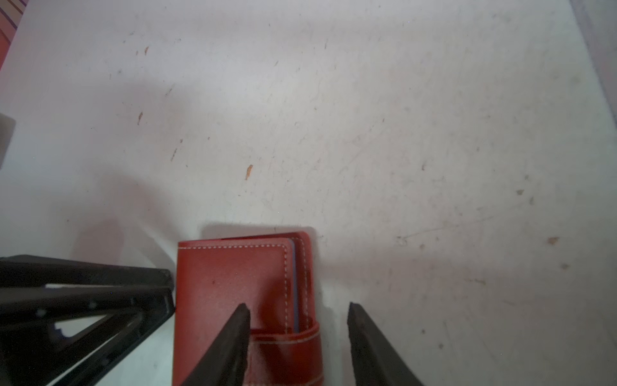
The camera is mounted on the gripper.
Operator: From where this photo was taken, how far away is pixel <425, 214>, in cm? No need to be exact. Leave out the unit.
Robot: 10
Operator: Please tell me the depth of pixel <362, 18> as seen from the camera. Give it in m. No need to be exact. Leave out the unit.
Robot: 0.13
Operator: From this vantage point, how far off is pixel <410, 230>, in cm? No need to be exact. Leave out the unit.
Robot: 10
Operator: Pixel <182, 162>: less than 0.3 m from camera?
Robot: yes
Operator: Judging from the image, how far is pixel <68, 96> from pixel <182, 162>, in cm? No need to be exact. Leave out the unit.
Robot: 19
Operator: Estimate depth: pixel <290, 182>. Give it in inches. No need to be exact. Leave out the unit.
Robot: 5
